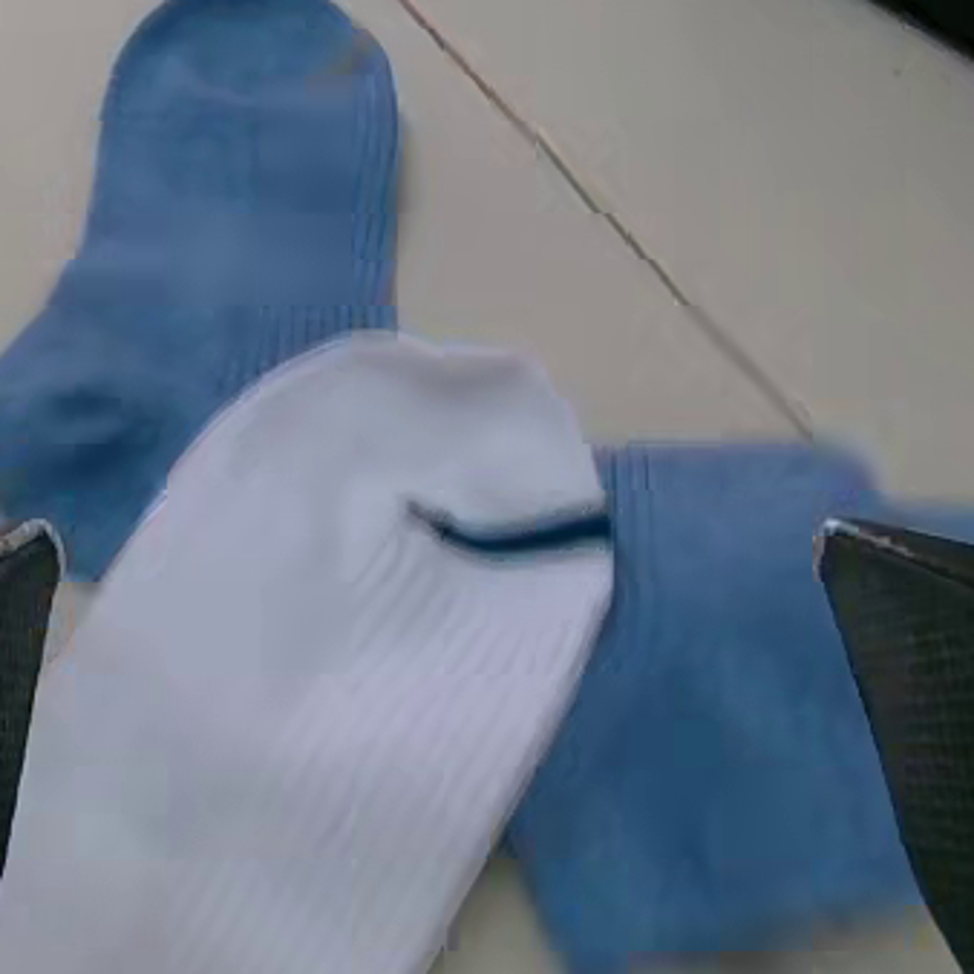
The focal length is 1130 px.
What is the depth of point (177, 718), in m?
0.194
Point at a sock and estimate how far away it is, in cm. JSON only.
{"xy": [304, 701], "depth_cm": 19.7}
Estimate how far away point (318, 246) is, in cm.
24.7
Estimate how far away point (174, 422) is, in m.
0.226
